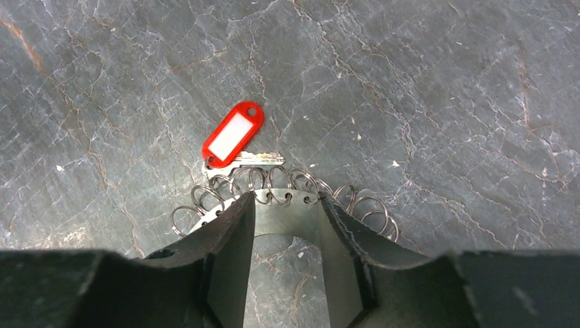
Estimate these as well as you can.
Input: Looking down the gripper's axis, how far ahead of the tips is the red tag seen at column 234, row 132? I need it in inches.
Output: 2.0 in
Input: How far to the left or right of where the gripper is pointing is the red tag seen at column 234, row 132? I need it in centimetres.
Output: 3.2 cm to the left
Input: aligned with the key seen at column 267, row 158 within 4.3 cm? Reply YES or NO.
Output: YES
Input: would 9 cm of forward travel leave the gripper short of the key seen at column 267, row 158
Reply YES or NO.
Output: NO
